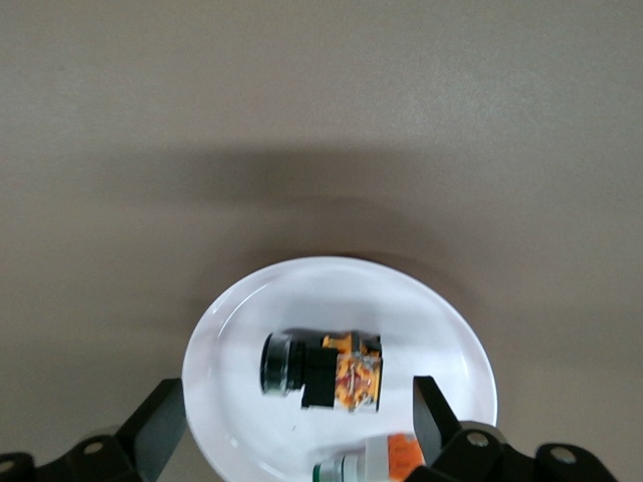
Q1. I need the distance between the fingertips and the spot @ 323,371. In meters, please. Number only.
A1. 0.057

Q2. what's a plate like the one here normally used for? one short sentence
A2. it's normally used for serving or holding food.

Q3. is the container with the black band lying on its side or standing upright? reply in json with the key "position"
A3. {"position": "on its side"}

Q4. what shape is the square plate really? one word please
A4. round

